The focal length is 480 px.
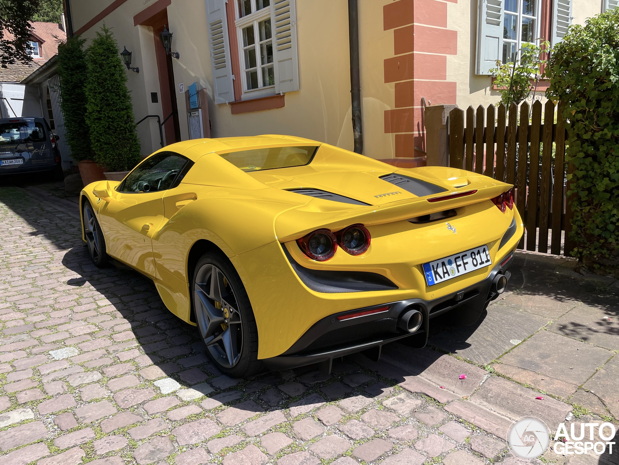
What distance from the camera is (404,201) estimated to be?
95.4 inches

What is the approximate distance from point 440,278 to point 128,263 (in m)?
2.67

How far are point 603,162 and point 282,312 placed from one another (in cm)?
303

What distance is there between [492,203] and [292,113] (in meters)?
4.87

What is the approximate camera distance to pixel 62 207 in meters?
9.30

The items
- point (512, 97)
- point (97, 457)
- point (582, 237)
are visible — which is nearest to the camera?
point (97, 457)

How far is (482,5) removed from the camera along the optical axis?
6.03 meters

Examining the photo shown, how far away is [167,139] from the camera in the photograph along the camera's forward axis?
11.7 metres

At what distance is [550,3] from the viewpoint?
7488 millimetres

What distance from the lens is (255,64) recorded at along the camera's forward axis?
8266 mm

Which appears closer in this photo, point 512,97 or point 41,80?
point 512,97

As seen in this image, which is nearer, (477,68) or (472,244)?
(472,244)

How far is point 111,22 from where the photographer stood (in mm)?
12305

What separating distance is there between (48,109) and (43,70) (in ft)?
18.0

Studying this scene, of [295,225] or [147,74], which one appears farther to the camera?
[147,74]

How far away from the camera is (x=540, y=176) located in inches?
178

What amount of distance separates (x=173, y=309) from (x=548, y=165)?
3.43m

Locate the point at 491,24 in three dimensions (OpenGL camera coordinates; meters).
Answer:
(2.38, 2.72, -6.25)

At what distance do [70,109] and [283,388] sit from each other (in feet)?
33.1

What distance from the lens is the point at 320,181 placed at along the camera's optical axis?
2.95m

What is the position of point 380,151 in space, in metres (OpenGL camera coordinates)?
(0.91, 1.03, -6.05)

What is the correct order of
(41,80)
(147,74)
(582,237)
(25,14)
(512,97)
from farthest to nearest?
(41,80) → (25,14) → (147,74) → (512,97) → (582,237)

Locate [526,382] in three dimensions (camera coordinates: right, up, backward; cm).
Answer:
(115, -80, -254)
